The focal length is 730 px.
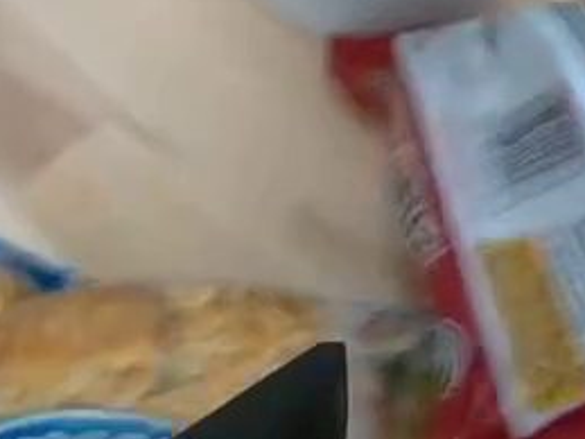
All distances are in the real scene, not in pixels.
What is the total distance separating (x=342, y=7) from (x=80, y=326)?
0.124 metres

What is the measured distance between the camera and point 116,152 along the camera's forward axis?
23.5 centimetres

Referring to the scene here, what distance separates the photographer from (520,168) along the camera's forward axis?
163 millimetres

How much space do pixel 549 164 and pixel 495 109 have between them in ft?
0.072

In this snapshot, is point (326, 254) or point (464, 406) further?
point (326, 254)

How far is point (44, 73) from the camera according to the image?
25.0 centimetres

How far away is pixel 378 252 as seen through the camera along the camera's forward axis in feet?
0.697

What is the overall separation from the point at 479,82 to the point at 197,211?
91mm

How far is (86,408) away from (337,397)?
0.068m

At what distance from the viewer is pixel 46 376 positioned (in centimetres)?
15.2

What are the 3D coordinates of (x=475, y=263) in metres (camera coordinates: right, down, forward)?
(0.039, 0.009, 0.154)

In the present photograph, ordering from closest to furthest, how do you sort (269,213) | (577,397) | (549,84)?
(577,397), (549,84), (269,213)

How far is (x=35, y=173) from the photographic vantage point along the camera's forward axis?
0.235 metres

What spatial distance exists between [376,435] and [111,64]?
15.5 centimetres

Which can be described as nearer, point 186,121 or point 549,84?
point 549,84

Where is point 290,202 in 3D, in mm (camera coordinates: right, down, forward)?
(0, -5, 222)

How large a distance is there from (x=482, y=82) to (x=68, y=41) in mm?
140

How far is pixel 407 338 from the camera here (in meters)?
0.164

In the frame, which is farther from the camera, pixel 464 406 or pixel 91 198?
pixel 91 198

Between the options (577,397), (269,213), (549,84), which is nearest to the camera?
(577,397)

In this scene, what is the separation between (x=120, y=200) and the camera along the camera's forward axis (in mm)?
228

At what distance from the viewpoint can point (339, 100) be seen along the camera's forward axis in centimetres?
23.6

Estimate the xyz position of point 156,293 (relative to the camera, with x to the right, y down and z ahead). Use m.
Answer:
(-0.029, 0.016, 0.170)
